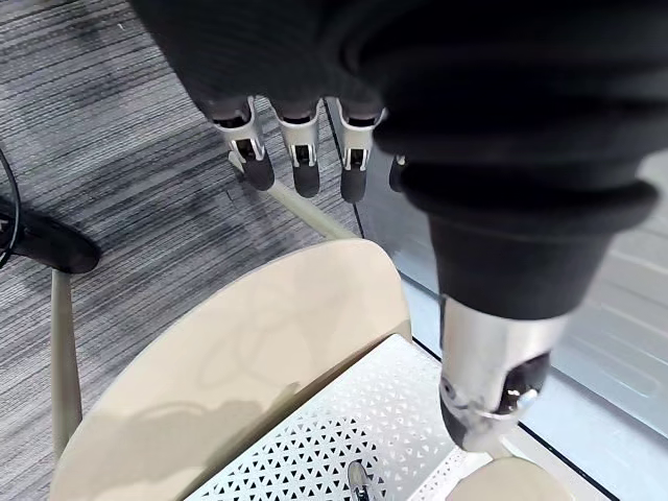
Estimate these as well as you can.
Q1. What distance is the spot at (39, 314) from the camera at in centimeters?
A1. Approx. 53.6 cm

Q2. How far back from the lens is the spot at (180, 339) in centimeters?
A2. Approx. 21.5 cm

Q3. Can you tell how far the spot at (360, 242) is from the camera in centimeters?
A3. Approx. 27.9 cm

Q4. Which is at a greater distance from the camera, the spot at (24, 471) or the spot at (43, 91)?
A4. The spot at (24, 471)

